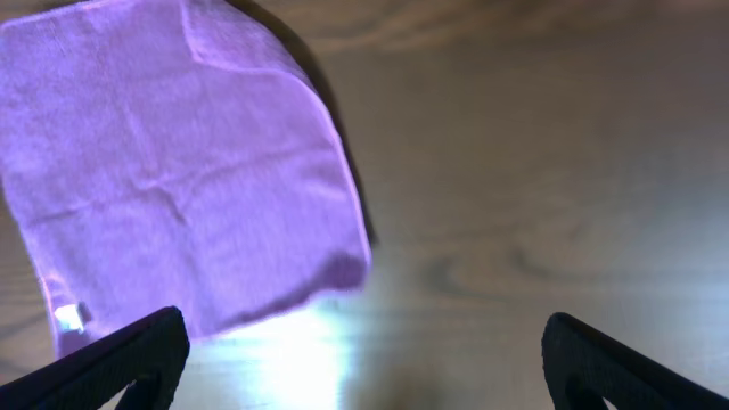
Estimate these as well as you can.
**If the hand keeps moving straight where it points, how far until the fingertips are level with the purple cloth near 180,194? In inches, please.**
8.8 inches

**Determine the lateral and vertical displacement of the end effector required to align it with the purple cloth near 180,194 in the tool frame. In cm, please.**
left 16.0 centimeters, down 5.6 centimeters

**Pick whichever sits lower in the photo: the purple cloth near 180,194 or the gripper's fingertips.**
the gripper's fingertips

